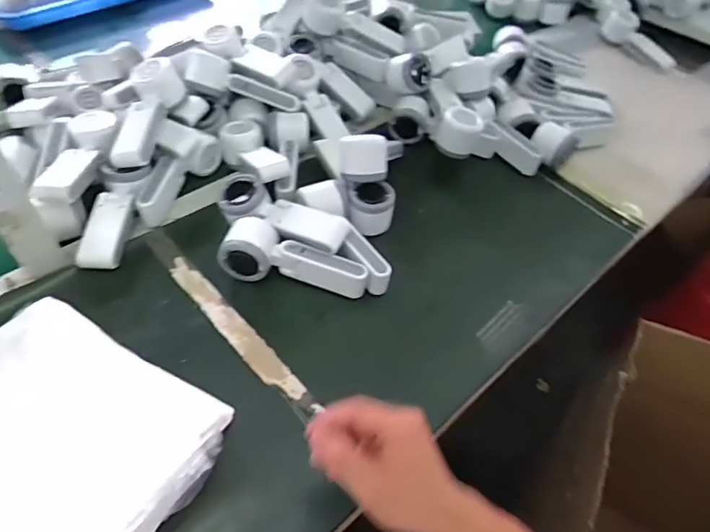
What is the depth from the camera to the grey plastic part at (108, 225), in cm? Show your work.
Edge pixels: (120, 193), (94, 269)
Real size across the view ≈ 9.4 cm
Size in the image = √((120 - 94)² + (269 - 193)²) = 80 px
Focal length ≈ 490 px
Distance = focal length · real size / size in the image = 490 · 9.4 / 80 = 57.6 cm
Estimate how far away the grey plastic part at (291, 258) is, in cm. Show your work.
Edge pixels: (225, 236), (359, 298)
Real size across the view ≈ 17.1 cm
Size in the image = √((359 - 225)² + (298 - 236)²) = 148 px
Distance = focal length · real size / size in the image = 490 · 17.1 / 148 = 56.6 cm
